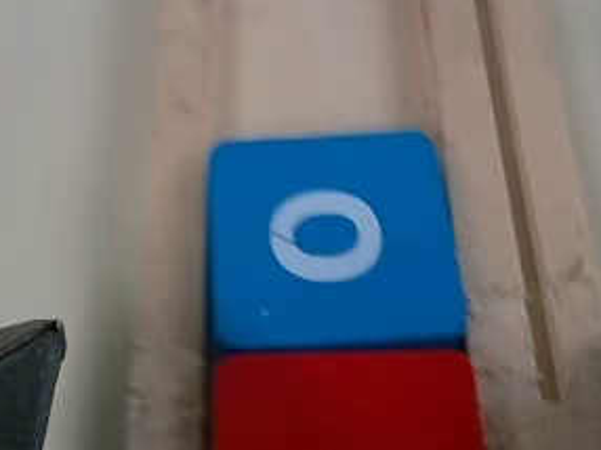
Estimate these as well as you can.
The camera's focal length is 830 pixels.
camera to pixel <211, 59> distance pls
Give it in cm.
13.1 centimetres
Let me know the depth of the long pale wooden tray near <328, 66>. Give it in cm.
13.2 centimetres
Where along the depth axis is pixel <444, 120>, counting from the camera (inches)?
4.8 inches
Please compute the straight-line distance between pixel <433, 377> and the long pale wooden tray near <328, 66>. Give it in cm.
5.7 centimetres
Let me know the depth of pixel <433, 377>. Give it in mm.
95 millimetres
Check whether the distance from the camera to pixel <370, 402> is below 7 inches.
yes
